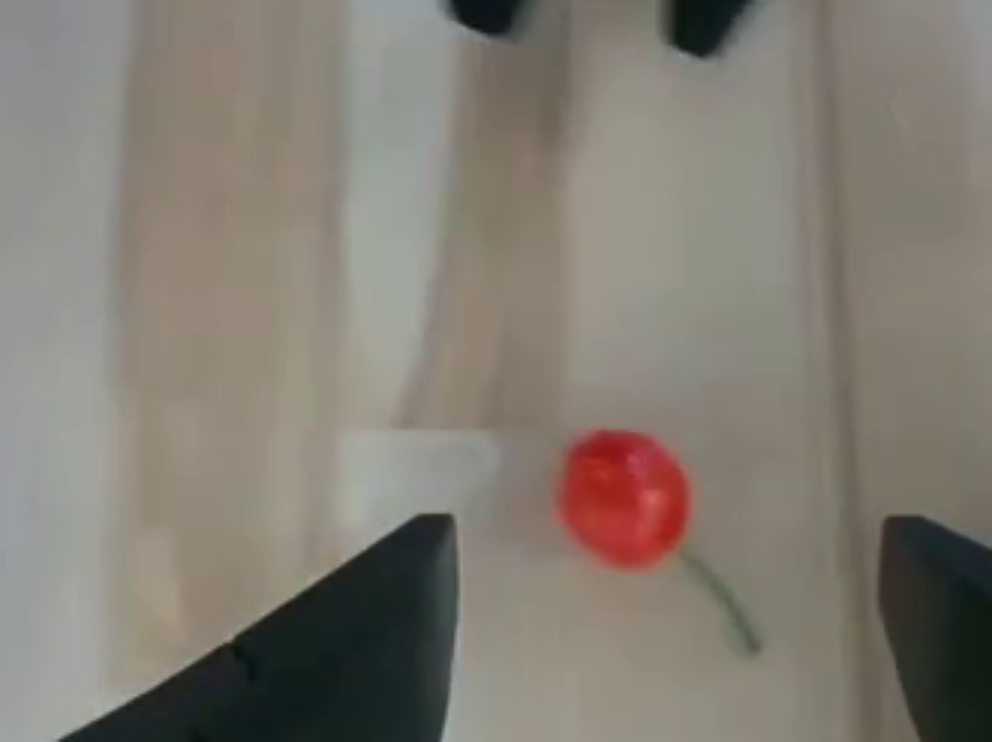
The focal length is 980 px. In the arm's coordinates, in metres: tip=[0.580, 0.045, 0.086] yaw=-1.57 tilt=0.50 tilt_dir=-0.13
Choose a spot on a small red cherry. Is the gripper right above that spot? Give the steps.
Small red cherry: at (623, 497)
Going straight down, the gripper lands at: (645, 550)
Error right in the image ≈ -0.004 m
Error up in the image ≈ 0.009 m
Image right, in the arm's axes = (cos(yaw), sin(yaw)) = (cos(-1.57), sin(-1.57)) = (0.001, -1.000)
Image up, in the arm's axes = (-sin(yaw), cos(yaw)) = (1.000, 0.001)
Move = error right * image right + error up * image up = -0.004 * (0.001, -1.000) + 0.009 * (1.000, 0.001) = (0.009, 0.004) m
New position = tip + move = (0.580, 0.045) + (0.009, 0.004) = (0.589, 0.049) m
Length of the move = sqrt(0.009^2 + 0.004^2) = 0.010 m
Lined up (within 0.02 m)? 0.010 < 0.02, so yes
